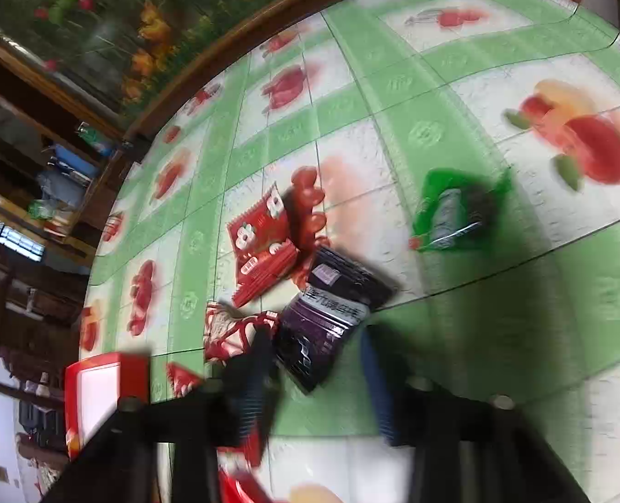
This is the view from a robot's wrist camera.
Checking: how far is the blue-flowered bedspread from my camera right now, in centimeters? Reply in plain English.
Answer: I don't see the blue-flowered bedspread anywhere in the frame.
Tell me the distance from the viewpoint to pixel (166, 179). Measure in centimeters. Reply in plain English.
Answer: 36.1 centimeters from the camera.
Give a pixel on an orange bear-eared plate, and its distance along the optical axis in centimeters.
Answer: I can't see the orange bear-eared plate here.
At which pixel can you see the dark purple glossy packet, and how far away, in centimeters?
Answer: (324, 323), 12.1 centimeters
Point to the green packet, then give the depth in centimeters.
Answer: (457, 213), 10.8 centimeters
